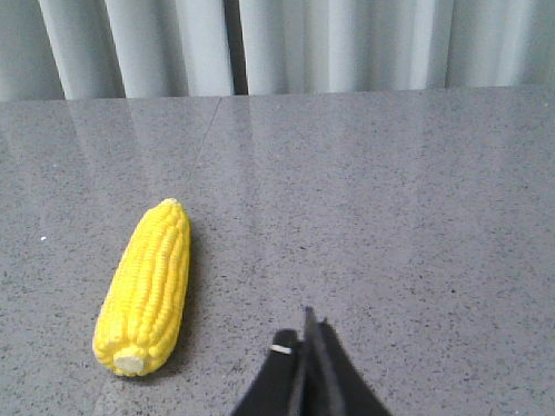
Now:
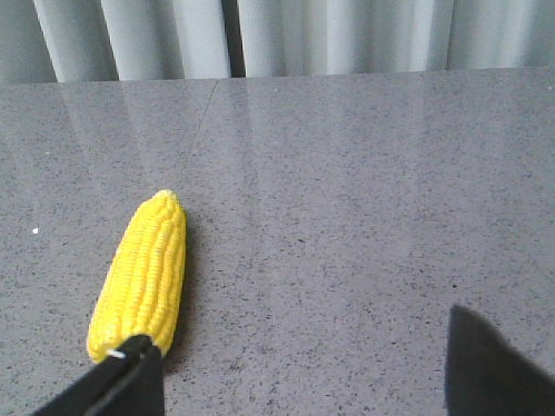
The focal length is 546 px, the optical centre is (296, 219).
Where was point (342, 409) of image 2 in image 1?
hidden
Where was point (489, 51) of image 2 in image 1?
[487, 69]
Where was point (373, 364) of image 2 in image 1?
[373, 365]
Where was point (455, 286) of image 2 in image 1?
[454, 291]
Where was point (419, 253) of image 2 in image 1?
[419, 260]
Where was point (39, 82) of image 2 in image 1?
[48, 100]
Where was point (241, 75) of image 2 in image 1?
[244, 92]
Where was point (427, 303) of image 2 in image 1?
[426, 307]
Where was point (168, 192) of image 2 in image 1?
[173, 201]
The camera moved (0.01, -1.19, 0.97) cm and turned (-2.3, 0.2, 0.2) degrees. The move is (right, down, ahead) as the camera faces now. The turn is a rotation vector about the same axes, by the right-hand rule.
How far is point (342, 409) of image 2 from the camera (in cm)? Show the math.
Match in image 1: hidden, so can't triangulate
Depth ≈ 31.9 cm
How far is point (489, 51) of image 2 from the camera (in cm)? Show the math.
Match in image 1: (487, 69)
Lens distortion: small
Without the rotation = (487, 69) rotated by (2.3, -0.2, -0.2) degrees = (487, 45)
Parallax in y = 45 - 51 = -6 px, too small to triangulate
Depth ≈ 74.5 cm
